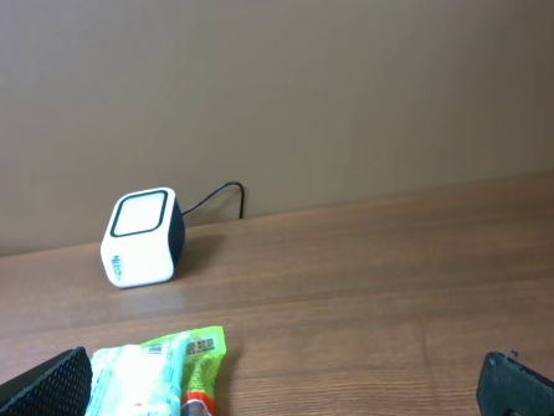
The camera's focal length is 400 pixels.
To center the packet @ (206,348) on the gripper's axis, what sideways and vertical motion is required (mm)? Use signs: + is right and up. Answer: (-68, -172)
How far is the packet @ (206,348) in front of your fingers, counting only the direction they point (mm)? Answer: 199
